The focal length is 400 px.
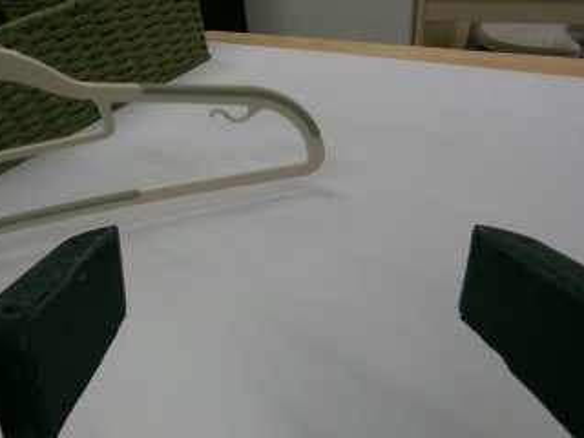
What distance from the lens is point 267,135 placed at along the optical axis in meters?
0.361

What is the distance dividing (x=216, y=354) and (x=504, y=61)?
1.469 ft

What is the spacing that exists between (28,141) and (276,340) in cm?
34.7

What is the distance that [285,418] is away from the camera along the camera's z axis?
0.173 meters

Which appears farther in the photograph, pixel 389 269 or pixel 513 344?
pixel 389 269

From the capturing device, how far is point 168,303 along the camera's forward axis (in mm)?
227

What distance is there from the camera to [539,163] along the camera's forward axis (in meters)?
0.288

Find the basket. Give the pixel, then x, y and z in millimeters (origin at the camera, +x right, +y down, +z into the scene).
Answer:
[81, 46], at (-222, -182, 397)

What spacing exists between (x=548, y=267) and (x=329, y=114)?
1.049 feet

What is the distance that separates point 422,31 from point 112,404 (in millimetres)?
1520

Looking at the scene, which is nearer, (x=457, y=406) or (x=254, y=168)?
(x=457, y=406)

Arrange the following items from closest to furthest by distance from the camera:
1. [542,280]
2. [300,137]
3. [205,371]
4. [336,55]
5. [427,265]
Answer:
[542,280]
[205,371]
[427,265]
[300,137]
[336,55]

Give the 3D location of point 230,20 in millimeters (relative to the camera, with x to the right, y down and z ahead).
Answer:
(-238, -765, 1511)

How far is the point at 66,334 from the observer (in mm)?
67

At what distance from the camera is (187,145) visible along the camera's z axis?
0.366 metres

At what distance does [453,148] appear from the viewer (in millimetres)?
312

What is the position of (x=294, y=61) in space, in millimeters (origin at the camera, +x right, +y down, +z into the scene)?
(2, -195, 492)

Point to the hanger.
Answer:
[145,137]

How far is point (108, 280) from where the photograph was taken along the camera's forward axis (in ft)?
0.275
